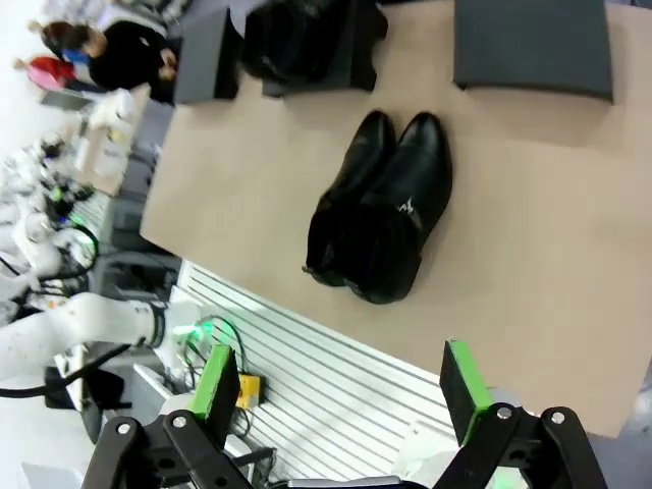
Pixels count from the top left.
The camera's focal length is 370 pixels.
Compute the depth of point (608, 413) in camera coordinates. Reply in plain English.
Estimated at 31.4 centimeters.
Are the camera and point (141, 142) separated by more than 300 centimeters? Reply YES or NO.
NO
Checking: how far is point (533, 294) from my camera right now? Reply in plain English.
Around 39.7 centimeters.
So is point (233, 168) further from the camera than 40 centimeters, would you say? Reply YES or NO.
YES
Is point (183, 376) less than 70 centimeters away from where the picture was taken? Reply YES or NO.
NO
